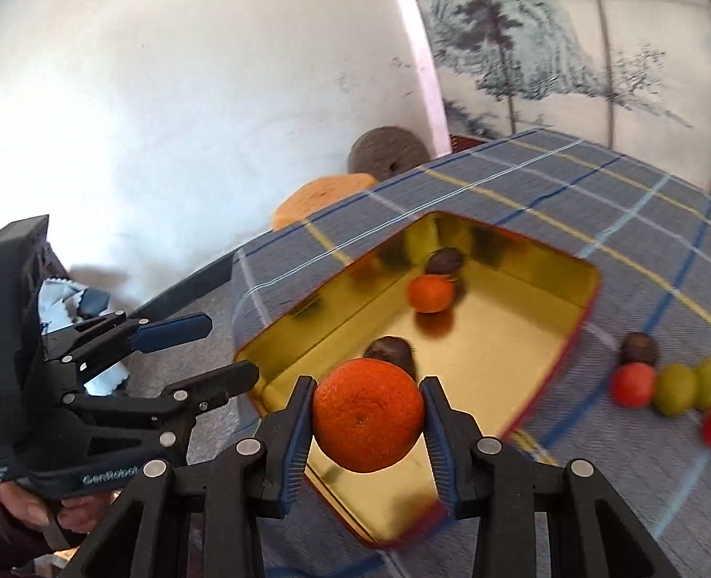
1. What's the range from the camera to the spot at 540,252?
~23 cm
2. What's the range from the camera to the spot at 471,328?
~25 cm
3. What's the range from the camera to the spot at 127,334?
~17 cm
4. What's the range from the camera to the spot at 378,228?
~40 cm
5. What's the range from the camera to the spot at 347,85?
~141 cm
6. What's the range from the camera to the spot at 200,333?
~20 cm
